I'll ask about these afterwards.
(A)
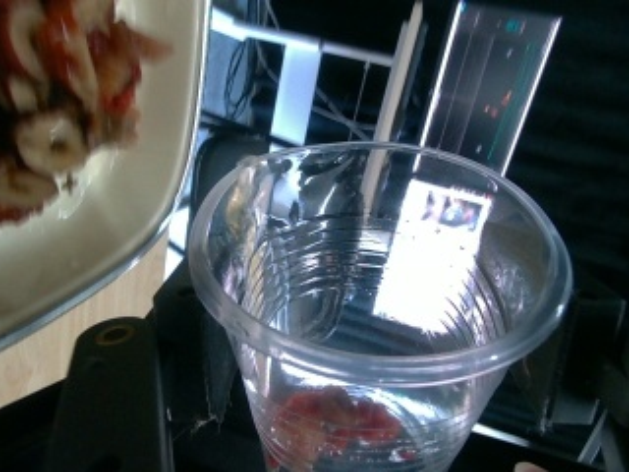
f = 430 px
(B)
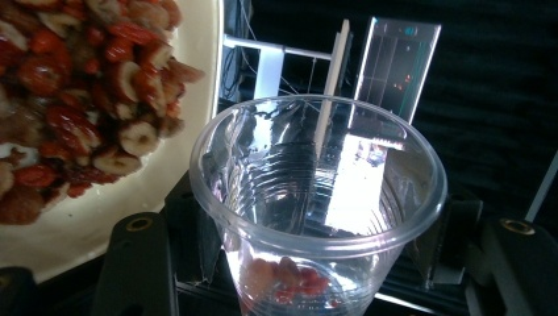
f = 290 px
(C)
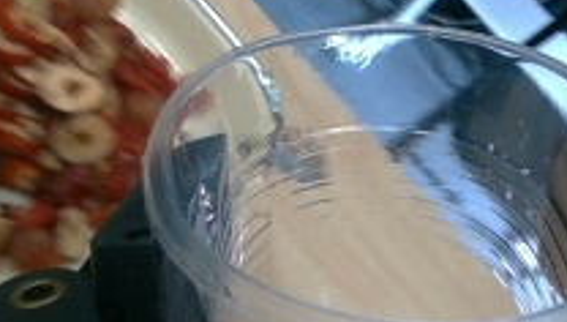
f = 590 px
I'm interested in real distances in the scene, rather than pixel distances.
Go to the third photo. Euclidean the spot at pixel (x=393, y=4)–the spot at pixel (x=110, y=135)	198.8 centimetres.
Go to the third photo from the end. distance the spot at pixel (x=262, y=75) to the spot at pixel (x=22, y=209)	202.4 centimetres.
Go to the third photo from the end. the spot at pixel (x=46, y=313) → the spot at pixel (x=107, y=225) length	4.3 centimetres.
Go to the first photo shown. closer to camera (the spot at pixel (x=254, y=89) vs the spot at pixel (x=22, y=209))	The spot at pixel (x=22, y=209).
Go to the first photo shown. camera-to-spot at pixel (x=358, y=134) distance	190.5 centimetres.
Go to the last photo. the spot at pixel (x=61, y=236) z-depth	17.3 centimetres.
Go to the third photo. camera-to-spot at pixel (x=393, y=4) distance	203.7 centimetres.
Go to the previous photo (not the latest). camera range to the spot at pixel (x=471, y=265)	6.9 centimetres.
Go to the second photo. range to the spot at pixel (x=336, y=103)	11.3 centimetres.
